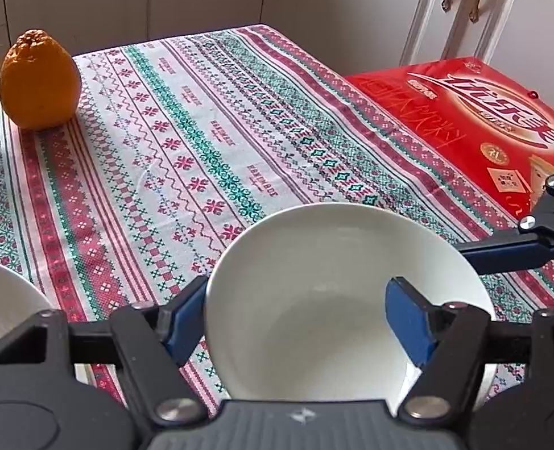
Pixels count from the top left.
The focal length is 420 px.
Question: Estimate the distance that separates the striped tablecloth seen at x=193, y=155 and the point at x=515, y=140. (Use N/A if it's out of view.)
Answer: ~398 millimeters.

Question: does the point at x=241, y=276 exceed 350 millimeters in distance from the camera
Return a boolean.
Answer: False

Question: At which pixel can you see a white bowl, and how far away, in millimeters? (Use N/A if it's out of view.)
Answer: x=337, y=291, 181 millimeters

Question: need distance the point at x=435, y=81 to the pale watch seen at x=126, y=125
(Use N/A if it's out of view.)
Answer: N/A

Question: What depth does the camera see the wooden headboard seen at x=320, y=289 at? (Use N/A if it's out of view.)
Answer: N/A

